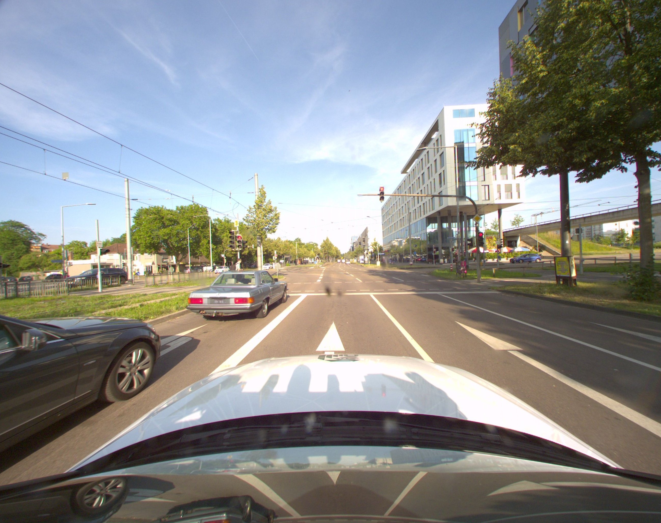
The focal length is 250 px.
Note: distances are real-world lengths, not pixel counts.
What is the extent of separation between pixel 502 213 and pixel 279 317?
5704 cm

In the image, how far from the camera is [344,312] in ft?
24.2

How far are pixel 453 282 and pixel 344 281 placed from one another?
7.06 m

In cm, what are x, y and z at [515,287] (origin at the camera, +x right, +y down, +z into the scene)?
(884, 120, 1167)

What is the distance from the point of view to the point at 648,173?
7.31m

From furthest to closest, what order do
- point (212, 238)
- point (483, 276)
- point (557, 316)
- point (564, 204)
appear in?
1. point (212, 238)
2. point (483, 276)
3. point (564, 204)
4. point (557, 316)

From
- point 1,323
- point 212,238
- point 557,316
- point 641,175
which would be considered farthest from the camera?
point 212,238

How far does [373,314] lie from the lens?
697cm

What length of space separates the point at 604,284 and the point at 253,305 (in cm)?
1484

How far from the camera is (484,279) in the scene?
16.3 m

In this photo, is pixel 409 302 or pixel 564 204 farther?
pixel 564 204

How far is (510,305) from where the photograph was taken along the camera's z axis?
7.90 metres

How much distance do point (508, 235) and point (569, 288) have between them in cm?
6161

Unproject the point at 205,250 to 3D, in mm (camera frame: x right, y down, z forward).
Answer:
(-28846, -2485, 57704)

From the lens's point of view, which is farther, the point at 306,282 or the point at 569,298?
the point at 306,282

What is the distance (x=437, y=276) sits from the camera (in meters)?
19.5

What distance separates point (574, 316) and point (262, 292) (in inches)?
320

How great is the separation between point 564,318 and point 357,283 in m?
10.9

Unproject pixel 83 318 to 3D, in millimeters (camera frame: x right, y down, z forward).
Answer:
(-2917, 657, 2980)

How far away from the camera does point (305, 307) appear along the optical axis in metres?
8.14

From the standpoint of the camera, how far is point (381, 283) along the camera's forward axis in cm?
1556

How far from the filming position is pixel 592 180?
9.75 m

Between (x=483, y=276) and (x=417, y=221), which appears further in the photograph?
(x=417, y=221)
